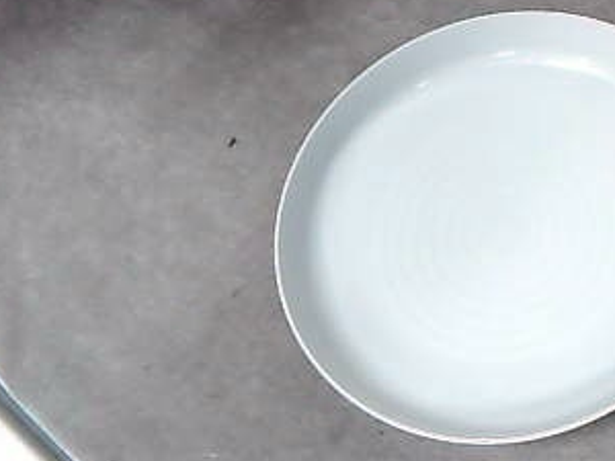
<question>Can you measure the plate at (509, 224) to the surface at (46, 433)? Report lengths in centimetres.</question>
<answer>~22.4 centimetres</answer>
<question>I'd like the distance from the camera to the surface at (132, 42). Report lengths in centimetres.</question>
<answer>~49.4 centimetres</answer>
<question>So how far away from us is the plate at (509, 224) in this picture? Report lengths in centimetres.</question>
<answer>~37.0 centimetres</answer>
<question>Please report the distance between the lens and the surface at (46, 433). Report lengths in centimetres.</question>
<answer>~42.0 centimetres</answer>
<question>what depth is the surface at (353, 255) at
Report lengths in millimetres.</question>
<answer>~391 millimetres</answer>
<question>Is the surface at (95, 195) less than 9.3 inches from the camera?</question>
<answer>no</answer>
